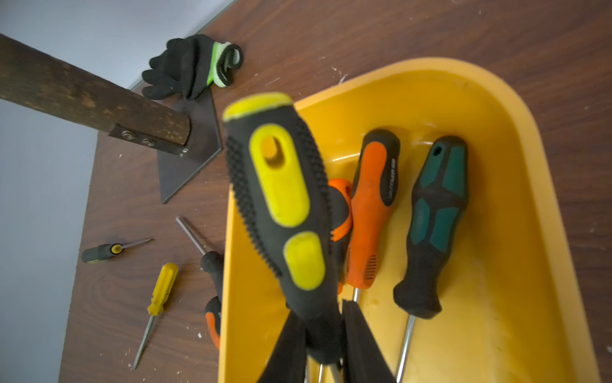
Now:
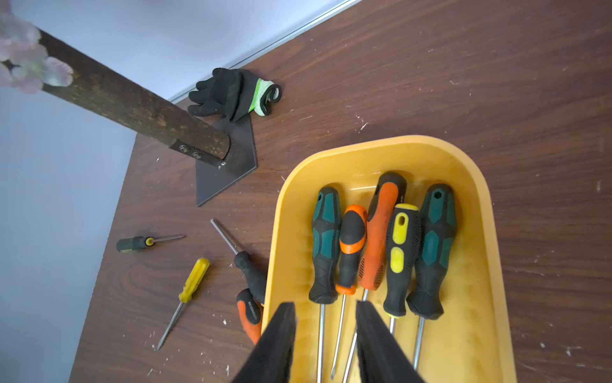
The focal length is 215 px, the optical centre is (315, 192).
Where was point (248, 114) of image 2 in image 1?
[207, 88]
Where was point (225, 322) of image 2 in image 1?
[200, 335]
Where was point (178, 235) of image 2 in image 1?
[145, 238]
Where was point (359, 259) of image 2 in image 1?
[345, 248]
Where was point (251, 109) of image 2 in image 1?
[211, 81]
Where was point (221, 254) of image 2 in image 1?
[191, 256]
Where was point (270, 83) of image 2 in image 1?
[227, 44]
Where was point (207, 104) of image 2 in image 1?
[161, 82]
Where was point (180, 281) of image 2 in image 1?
[150, 292]
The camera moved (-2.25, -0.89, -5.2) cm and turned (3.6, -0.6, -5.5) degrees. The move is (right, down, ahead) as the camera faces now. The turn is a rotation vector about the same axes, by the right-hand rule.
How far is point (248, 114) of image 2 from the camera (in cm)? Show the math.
In image 1: (207, 88)
Lens distortion: small
Corrected for the turn = (207, 88) rotated by (-3.6, 0.6, 5.5) degrees = (222, 95)
Disparity in x = 222 - 248 = -26 px
Pixels from centre = 222 - 315 = -93 px
Depth = (focal length × move right - pixels from centre × move ahead) / disparity = (215 × (-2.25) - (-93) × (-5.2)) / (-26) = (-483.75 - 483.6) / (-26) = -967.35 / (-26) = 37.2 cm
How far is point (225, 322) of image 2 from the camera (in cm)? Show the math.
In image 1: (200, 335)
Lens distortion: small, but non-square pixels can throw off triangulation
Depth by eye ≈ 29.0 cm
